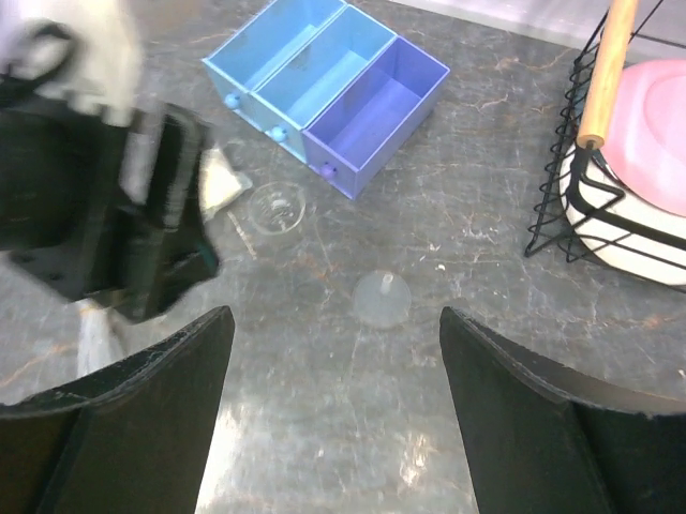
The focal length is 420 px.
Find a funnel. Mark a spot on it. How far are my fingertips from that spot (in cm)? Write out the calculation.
Where the fingertips would meet: at (335, 316), depth ≈ 14.9 cm
Funnel: at (382, 300), depth ≈ 46.1 cm
Ahead = object depth − fingertip depth = 46.1 − 14.9 = 31.2 cm
Right of the fingertips ≈ 4.7 cm
Down from the fingertips ≈ 2.6 cm
Straight-line distance = √(ahead² + right² + down²) = √(31.2² + 4.7² + 2.6²) = 31.7 cm
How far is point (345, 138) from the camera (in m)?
0.514
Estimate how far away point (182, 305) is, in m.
0.467
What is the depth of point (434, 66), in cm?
47.1
